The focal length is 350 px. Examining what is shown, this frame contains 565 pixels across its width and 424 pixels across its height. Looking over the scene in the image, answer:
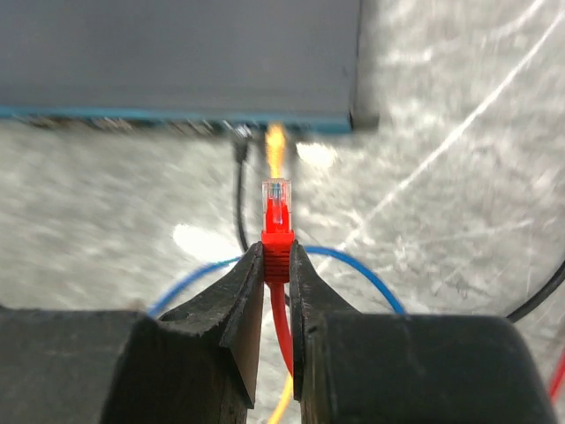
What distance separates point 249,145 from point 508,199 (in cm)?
20.7

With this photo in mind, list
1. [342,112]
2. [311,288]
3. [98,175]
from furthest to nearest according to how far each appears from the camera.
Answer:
[98,175]
[342,112]
[311,288]

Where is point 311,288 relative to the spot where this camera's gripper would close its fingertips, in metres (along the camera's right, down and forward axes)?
(0.011, 0.003, -0.053)

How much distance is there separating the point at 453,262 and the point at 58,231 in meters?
0.361

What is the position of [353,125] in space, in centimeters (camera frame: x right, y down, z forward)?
(5.2, -6.8, 28.1)

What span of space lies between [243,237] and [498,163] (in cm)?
20.5

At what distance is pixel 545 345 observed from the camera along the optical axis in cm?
25.0

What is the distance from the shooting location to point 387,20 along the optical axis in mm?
278

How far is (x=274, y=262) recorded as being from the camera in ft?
0.471

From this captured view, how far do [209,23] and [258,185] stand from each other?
131 mm

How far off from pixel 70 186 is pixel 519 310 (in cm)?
40.4

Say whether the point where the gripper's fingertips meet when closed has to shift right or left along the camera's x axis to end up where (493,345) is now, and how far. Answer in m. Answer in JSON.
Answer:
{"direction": "right", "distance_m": 0.024}

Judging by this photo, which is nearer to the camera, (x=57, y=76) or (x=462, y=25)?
(x=462, y=25)

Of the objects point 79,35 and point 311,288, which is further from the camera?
point 79,35

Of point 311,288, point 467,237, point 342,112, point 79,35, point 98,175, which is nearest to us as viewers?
point 311,288

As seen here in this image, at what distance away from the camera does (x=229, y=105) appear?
0.258 meters

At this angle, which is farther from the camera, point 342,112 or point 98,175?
point 98,175

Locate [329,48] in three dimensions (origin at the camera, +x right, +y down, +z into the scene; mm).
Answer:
(29, -114, 243)

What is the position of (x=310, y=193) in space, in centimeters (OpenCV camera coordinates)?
(1.8, -1.3, 28.8)

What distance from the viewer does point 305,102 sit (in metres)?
0.246

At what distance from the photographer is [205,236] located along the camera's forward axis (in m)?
0.306

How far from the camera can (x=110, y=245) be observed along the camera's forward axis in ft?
1.072

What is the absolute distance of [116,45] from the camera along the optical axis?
0.918 ft

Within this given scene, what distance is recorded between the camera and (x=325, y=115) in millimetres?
243

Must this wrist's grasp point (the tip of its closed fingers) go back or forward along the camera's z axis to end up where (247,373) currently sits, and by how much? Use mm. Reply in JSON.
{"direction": "back", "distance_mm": 55}

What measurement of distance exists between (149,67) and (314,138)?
143 millimetres

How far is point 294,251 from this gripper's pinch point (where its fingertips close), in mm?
17
